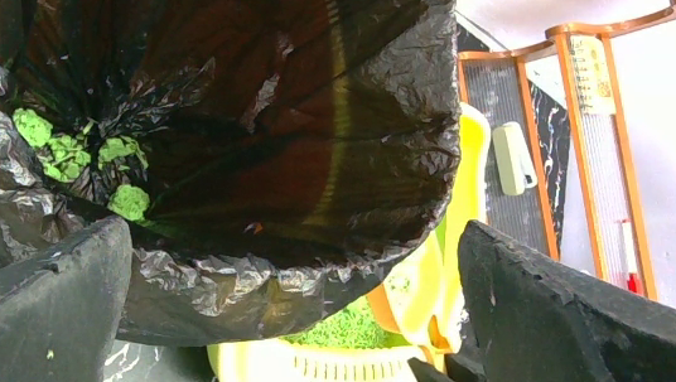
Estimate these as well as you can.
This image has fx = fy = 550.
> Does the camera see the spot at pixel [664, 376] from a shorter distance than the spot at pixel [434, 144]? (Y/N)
Y
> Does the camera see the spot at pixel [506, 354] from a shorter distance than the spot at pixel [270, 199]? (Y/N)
Y
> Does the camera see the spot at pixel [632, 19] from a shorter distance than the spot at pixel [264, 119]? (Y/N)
N
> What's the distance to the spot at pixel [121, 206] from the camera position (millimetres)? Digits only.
455
